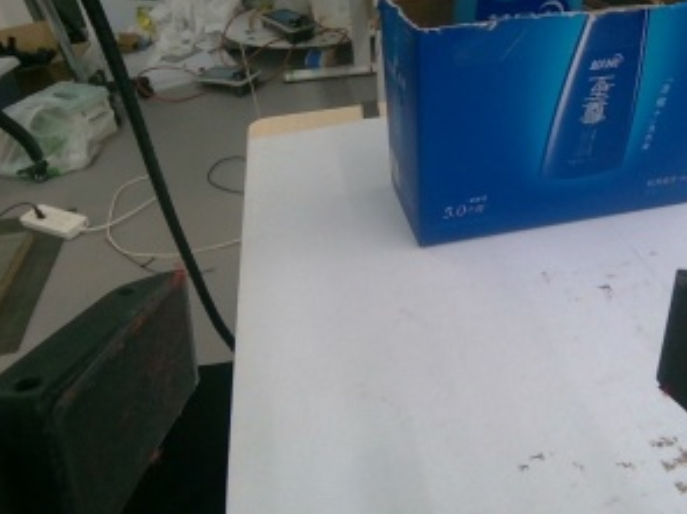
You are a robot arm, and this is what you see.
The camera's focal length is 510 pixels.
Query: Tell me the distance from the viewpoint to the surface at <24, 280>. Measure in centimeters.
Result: Approximately 144.1 cm.
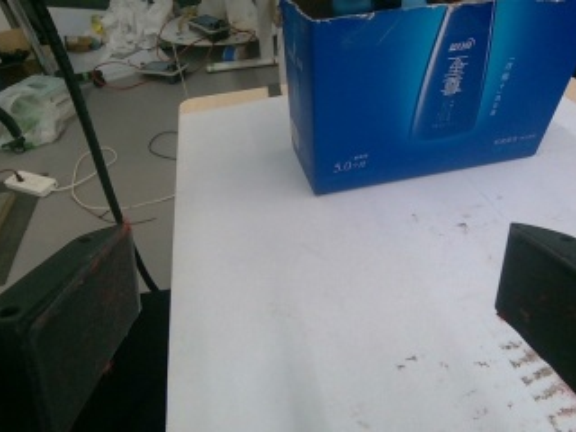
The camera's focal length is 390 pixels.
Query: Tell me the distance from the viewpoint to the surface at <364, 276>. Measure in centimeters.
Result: Approximately 31.4 cm.
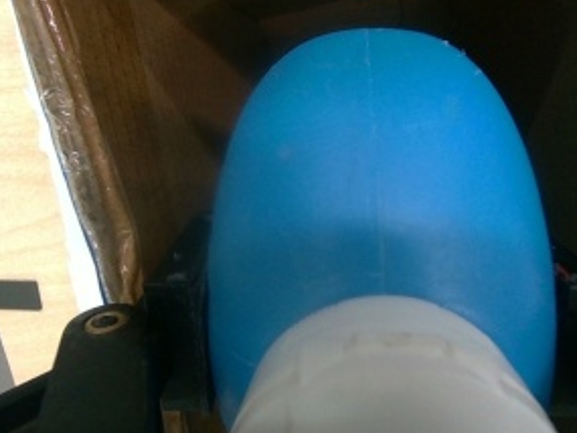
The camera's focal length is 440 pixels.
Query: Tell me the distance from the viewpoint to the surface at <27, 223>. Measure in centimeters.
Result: Approximately 30.2 cm.
